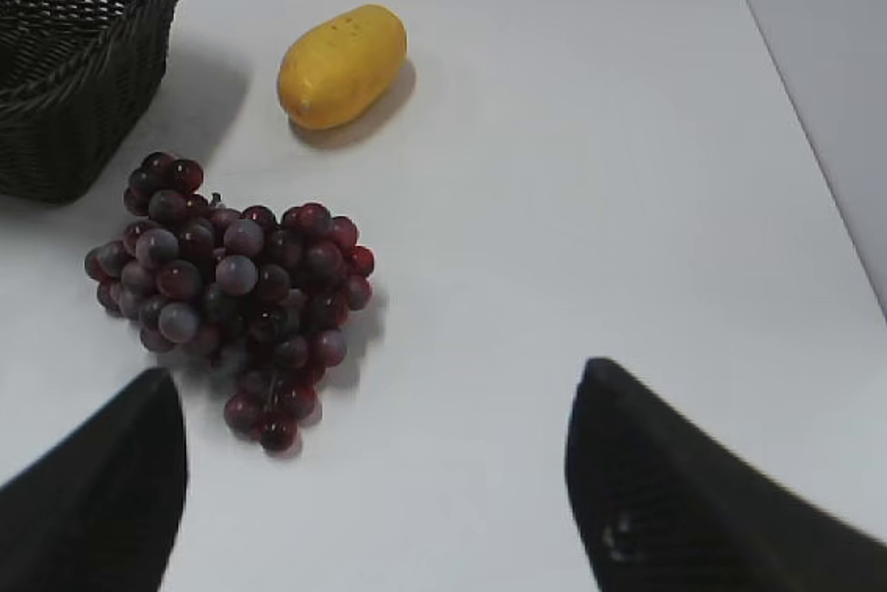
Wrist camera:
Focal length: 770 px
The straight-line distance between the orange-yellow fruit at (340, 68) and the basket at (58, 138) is 6.7 inches.
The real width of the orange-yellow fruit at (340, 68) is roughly 2.5 inches.
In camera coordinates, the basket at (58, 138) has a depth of 16.1 inches.
